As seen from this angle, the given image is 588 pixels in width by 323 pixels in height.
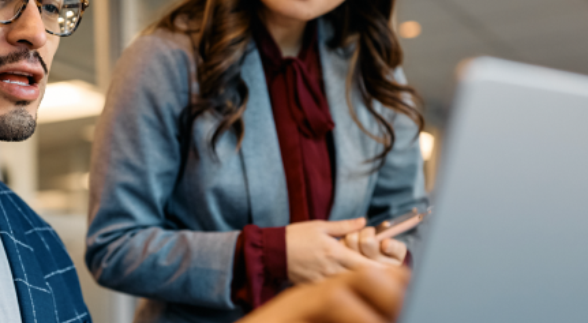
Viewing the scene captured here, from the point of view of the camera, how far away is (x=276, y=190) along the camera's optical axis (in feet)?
5.06

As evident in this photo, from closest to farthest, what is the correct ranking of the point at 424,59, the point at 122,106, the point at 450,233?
the point at 450,233 → the point at 122,106 → the point at 424,59

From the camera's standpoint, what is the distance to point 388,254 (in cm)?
132

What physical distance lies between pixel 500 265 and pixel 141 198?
110 centimetres

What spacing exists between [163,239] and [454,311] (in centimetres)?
103

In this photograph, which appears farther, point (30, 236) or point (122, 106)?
point (122, 106)

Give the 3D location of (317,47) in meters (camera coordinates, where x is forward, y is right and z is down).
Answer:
(1.70, 0.04, -0.20)

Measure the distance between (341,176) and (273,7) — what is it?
0.97ft

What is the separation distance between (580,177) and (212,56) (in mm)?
1149

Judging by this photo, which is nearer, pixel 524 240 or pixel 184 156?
pixel 524 240

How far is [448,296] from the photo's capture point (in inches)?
16.0

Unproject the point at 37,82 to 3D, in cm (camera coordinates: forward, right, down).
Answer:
(113, -30, -9)

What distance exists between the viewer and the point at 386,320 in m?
0.47

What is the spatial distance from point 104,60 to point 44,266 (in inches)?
147

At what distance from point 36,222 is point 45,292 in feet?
0.53

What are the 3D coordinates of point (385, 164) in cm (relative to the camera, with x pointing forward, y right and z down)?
(168, 15, 1)

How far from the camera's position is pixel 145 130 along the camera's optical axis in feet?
4.81

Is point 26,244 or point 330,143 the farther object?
point 330,143

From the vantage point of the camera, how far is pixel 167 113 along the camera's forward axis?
1.48 meters

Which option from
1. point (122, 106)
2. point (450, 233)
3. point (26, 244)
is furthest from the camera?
point (122, 106)

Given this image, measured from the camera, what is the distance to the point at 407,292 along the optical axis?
40 cm

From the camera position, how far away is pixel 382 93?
1690 mm

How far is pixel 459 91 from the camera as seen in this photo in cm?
40
